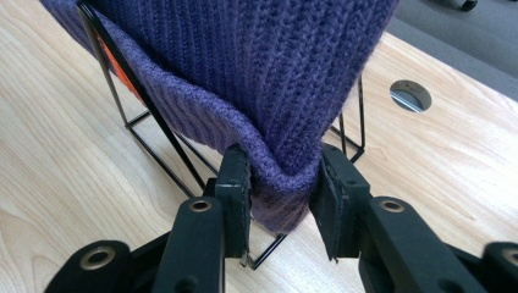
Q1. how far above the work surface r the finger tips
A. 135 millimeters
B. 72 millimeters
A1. A

